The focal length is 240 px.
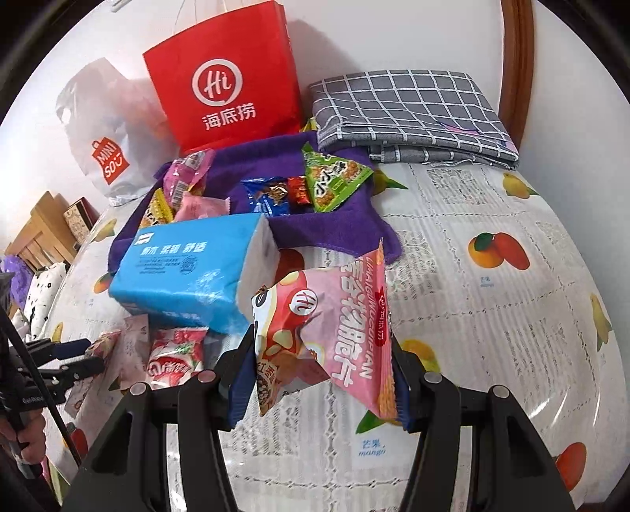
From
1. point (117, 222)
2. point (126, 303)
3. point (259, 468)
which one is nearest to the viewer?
point (259, 468)

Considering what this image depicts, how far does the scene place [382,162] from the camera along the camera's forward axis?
1.014ft

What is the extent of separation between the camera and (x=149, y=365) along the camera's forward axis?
15.6 centimetres

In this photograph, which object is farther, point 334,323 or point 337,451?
point 337,451

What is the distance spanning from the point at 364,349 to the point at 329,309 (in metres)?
0.021

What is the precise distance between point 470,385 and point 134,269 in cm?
29.1

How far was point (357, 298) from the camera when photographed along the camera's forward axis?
97 millimetres

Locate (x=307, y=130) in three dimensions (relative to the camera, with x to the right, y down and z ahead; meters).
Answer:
(-0.020, -0.213, 0.335)

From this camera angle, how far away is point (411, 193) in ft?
0.883

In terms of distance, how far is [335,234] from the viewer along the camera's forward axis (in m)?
0.218

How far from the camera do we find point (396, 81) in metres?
0.336

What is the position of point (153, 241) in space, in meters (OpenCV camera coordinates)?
(-0.157, -0.025, 0.188)

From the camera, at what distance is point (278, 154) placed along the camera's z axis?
35.3cm

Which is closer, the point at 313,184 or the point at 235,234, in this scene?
the point at 235,234

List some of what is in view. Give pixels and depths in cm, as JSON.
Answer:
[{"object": "pink chip bag", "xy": [334, 326], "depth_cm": 9.1}, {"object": "red paper bag", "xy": [225, 75], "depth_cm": 25.5}, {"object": "purple towel", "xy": [338, 228], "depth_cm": 21.3}]

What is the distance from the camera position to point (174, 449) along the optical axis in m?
0.124

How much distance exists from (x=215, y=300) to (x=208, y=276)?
19 millimetres

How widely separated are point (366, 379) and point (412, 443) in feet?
0.316
